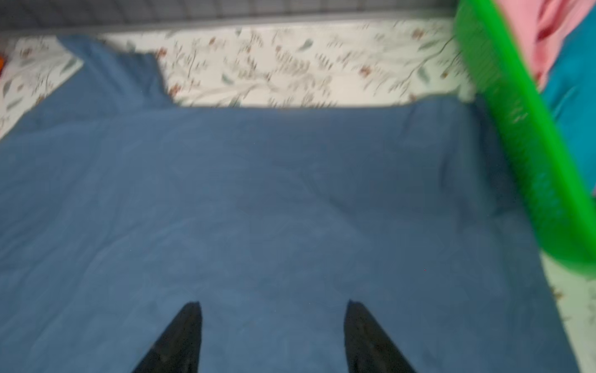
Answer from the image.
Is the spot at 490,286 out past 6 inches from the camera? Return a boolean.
True
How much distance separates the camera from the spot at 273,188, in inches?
12.4
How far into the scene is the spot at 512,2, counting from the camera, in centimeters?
25.0
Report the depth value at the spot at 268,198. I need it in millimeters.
312
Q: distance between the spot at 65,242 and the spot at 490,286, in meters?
0.435
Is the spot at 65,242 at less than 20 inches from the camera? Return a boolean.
True
